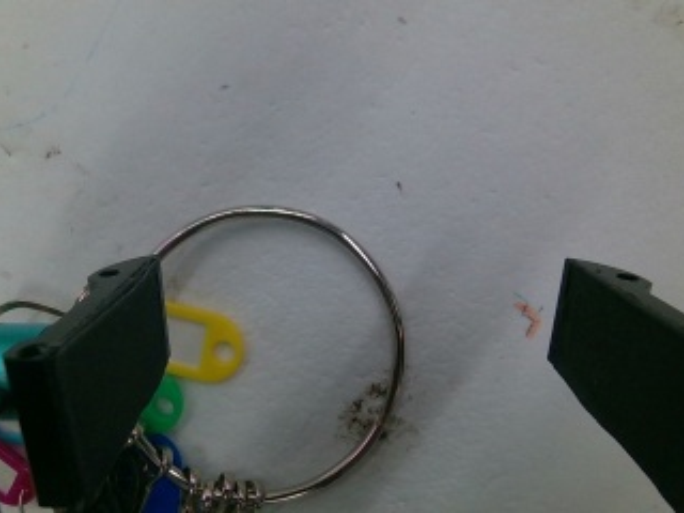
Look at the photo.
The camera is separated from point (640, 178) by 13.9 cm.
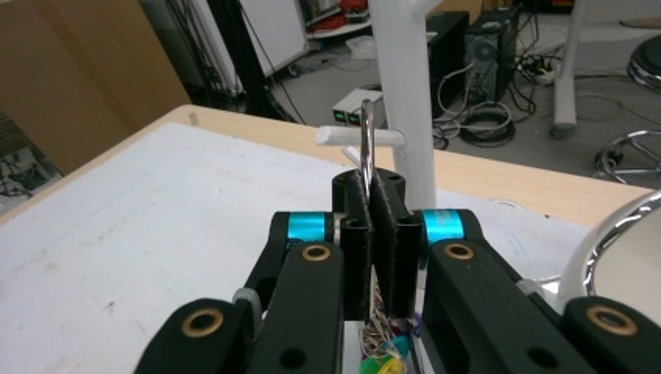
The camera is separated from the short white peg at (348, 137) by 10.6 cm.
